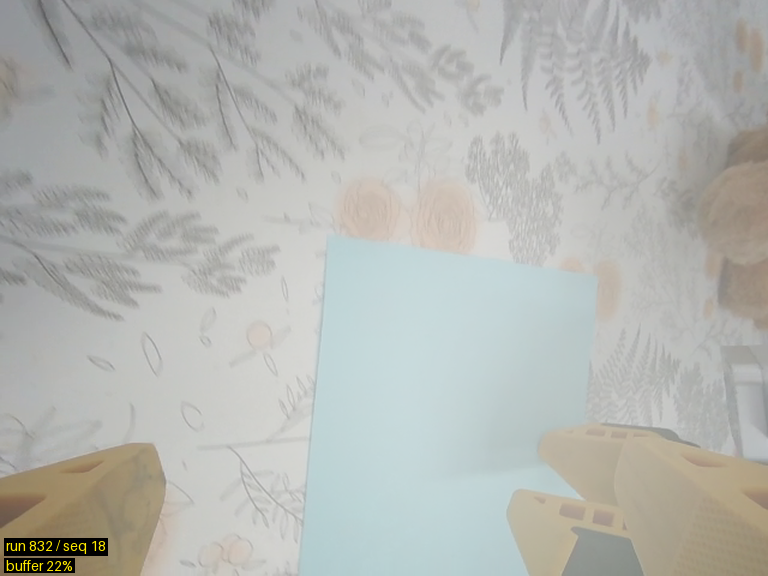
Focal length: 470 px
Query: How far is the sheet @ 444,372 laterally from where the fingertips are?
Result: Laterally, the sheet @ 444,372 lies away from the gripper tips by 1.1 inches right.
